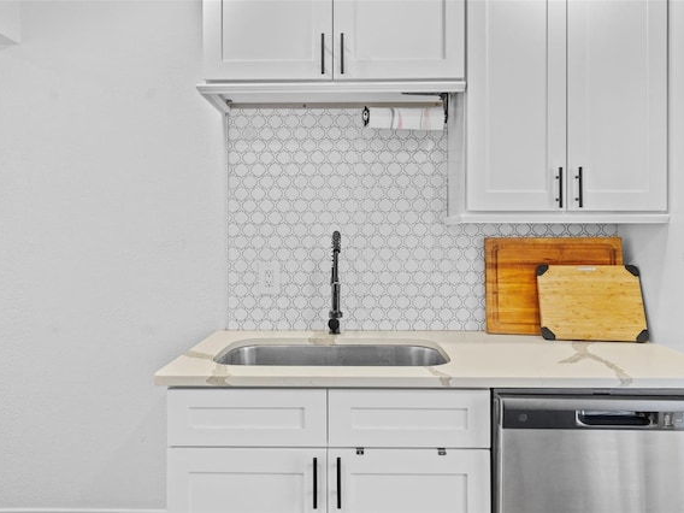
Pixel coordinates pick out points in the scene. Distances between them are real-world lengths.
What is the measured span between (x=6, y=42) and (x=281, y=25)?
3.97 ft

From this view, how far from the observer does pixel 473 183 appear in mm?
2050

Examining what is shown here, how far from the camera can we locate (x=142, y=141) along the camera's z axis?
2436mm

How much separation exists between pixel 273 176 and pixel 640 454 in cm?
163

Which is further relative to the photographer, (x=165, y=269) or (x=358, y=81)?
(x=165, y=269)

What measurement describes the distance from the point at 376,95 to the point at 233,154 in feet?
2.11

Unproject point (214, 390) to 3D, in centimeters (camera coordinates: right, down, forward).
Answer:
(-37, 39, 173)

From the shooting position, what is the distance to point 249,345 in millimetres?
2281

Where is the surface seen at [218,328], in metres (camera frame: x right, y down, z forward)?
(-0.51, 0.30, 2.46)

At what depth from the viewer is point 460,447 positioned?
5.66 feet

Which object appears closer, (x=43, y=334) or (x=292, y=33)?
(x=292, y=33)

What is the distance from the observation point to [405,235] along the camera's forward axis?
2.45 m

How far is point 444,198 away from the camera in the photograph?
244 cm

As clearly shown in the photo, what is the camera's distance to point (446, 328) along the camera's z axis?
2.46 metres

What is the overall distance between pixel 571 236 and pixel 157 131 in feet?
5.71

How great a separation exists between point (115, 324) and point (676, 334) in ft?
6.95

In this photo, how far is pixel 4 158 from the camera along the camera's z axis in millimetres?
2443

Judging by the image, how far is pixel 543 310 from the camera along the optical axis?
7.48ft

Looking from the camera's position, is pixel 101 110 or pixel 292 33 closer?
pixel 292 33

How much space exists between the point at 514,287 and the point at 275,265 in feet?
3.20

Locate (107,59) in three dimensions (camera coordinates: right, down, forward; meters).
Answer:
(-0.96, -0.81, 2.44)
